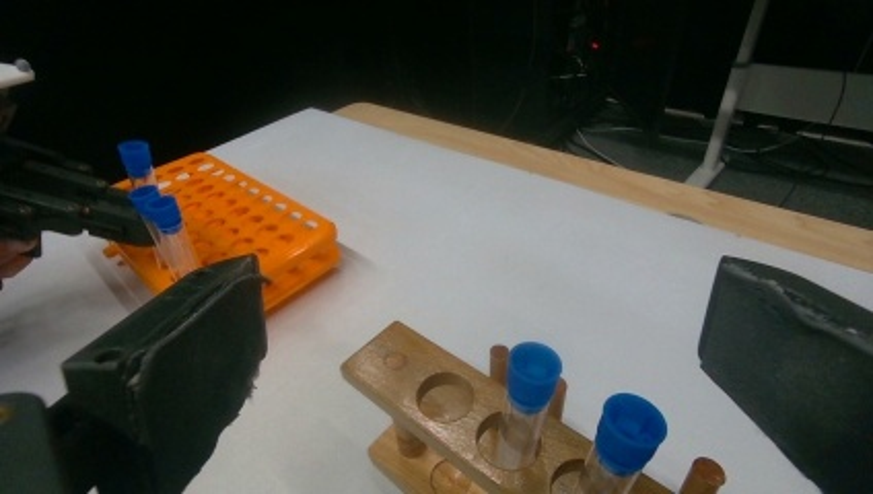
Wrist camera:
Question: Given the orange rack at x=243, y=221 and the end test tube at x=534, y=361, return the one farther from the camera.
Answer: the orange rack

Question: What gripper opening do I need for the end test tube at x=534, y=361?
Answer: 1.3 cm

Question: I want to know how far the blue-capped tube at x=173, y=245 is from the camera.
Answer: 27.3 cm

